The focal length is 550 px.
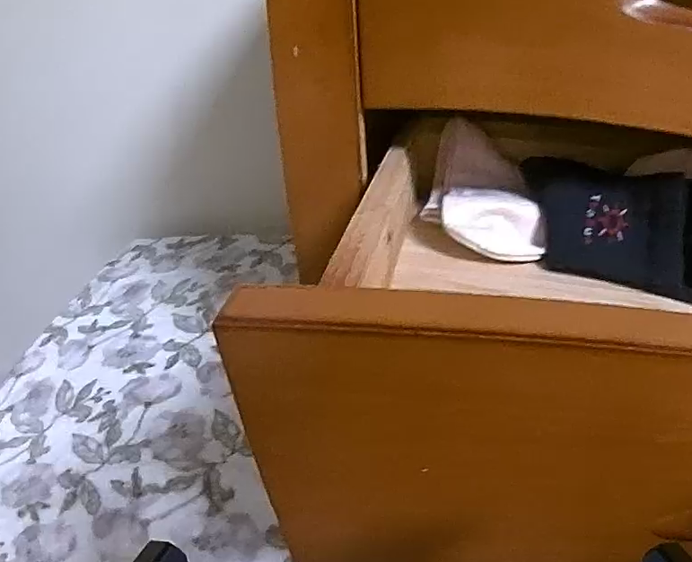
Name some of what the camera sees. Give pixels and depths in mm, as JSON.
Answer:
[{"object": "wooden cabinet", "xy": [315, 43], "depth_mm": 283}]

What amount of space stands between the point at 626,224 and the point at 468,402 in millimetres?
243

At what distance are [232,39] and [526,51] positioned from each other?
0.516 m

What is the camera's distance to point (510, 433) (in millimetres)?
141

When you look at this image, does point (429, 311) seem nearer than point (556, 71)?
Yes

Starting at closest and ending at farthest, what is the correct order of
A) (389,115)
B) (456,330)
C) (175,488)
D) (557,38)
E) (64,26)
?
(456,330)
(557,38)
(389,115)
(175,488)
(64,26)

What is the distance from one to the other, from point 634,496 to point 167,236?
32.41 inches

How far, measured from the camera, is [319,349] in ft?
0.458

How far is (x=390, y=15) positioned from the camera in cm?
27.2

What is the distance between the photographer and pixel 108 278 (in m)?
0.740

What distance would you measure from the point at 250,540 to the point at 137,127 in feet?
2.080

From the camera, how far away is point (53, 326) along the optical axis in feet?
2.162

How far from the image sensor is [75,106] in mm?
776

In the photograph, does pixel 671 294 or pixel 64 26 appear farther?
pixel 64 26

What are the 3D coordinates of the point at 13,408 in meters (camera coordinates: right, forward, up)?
(-0.378, 0.529, -0.121)

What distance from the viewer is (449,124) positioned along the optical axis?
0.395 meters

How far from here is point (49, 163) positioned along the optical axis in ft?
2.765

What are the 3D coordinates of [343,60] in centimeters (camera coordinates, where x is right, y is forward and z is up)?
(-0.4, 28.5, 12.1)
